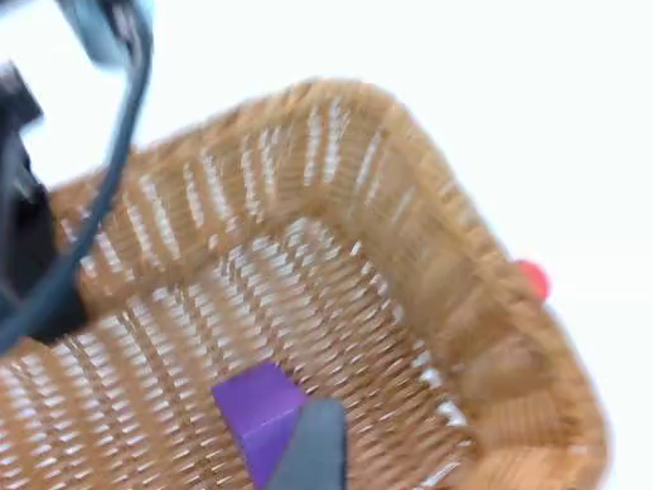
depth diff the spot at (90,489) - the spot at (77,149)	-0.071 m
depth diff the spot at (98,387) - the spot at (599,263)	-0.071 m
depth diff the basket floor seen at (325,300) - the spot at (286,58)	-0.072 m
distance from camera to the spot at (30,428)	0.421 m
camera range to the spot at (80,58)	0.507 m
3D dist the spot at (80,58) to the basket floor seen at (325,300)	0.231 m
